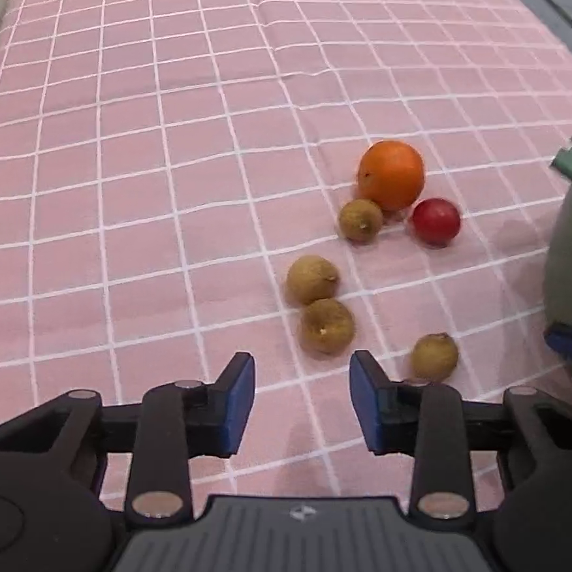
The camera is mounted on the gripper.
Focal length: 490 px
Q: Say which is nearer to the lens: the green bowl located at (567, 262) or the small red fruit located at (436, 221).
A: green bowl
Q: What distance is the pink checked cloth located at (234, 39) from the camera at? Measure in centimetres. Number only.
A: 39.8
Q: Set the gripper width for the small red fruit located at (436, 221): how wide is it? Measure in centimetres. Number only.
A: 3.2
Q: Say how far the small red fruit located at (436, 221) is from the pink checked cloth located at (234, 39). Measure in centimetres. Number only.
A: 24.3
